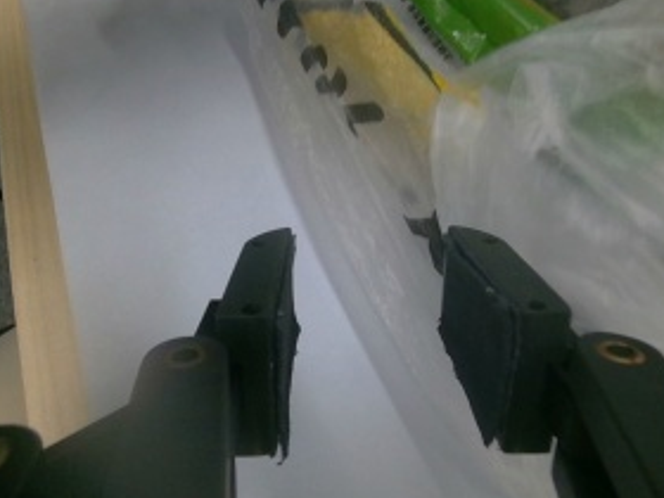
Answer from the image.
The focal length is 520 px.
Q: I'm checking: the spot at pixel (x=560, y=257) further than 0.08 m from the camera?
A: yes
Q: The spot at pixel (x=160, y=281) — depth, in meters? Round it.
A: Maybe 0.18 m.
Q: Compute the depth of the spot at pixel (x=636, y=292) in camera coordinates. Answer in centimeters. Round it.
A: Depth: 13 cm.
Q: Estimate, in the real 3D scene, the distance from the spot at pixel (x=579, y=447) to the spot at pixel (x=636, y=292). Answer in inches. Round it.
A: Around 3 in.
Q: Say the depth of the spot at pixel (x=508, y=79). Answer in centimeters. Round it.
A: I'd estimate 17 cm.
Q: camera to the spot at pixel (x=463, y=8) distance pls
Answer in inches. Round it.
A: It's about 7 in away.
